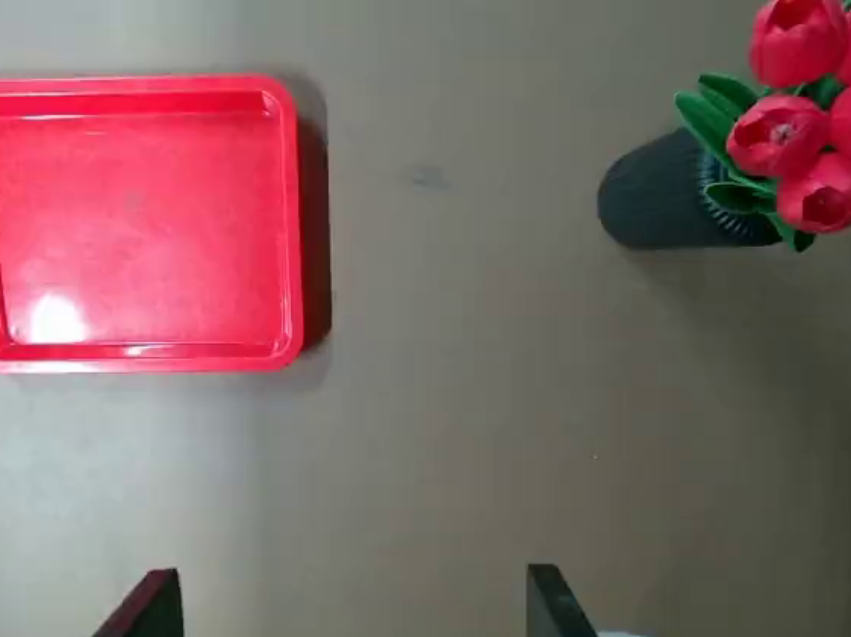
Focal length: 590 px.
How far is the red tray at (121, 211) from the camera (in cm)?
52.7
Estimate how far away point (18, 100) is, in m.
0.521
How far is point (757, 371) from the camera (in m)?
0.574
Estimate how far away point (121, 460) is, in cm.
60.4
